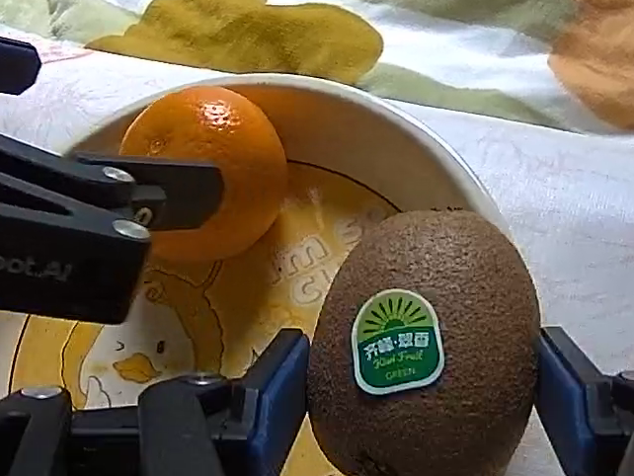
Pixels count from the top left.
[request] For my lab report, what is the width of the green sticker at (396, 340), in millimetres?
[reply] 16 millimetres
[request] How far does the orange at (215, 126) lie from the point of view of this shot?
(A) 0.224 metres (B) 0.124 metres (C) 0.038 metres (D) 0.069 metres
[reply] (A) 0.224 metres
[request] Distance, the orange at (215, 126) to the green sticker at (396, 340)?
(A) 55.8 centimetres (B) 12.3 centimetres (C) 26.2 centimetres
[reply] (B) 12.3 centimetres
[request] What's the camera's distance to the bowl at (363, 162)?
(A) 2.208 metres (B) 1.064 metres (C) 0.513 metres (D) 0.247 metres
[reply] (D) 0.247 metres
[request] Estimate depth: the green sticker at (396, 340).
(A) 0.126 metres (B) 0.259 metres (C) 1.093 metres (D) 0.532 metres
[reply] (A) 0.126 metres
